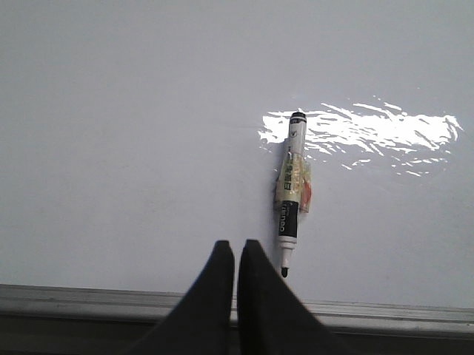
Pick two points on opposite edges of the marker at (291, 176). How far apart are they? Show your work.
True size ≈ 13.6 cm
Edge pixels: (285, 277), (296, 112)
Apparent size = √((296 − 285)² + (277 − 112)²) = 165 px
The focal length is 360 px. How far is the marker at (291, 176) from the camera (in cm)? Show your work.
Depth = focal length × true size / apparent size = 360 × 13.6 / 165 = 29.7 cm
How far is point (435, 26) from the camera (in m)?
0.391
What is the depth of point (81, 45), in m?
0.368
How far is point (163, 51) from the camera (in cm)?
36.9
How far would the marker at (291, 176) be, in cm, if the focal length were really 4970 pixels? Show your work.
Depth = focal length × true size / apparent size = 4970 × 13.6 / 165 = 409.6 cm
